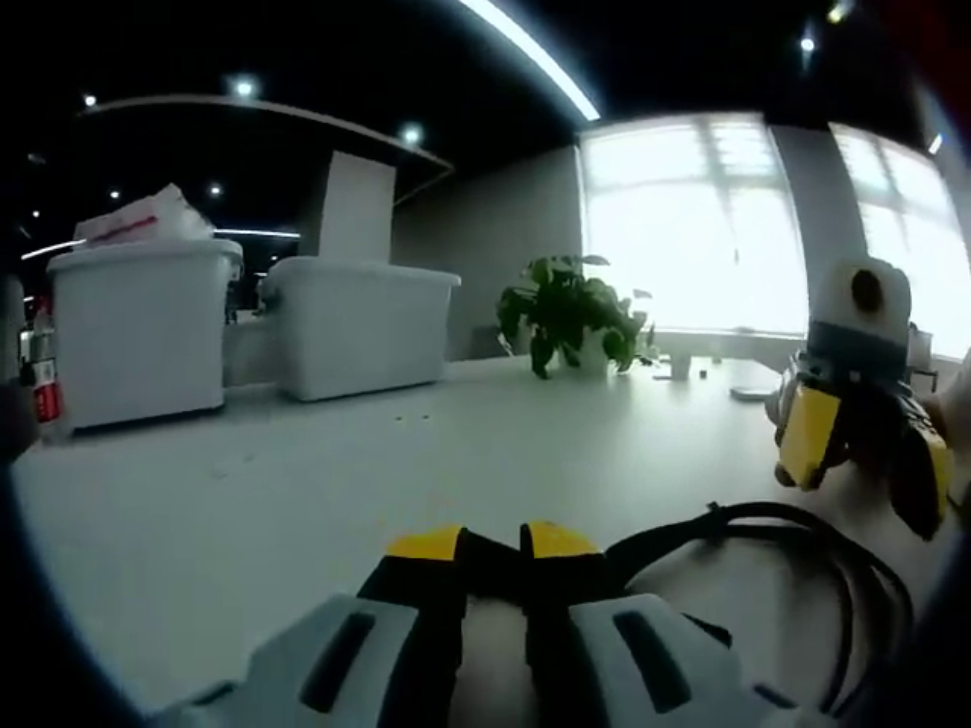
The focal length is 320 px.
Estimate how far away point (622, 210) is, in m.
2.140
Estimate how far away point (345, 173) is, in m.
2.289
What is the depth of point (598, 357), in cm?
78.8
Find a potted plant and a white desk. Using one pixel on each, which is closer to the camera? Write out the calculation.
Potted plant: pixel (575, 310), depth ≈ 77.5 cm
White desk: pixel (304, 486), depth ≈ 20.2 cm
Depths: 20.2 < 77.5
Closer to the camera: white desk
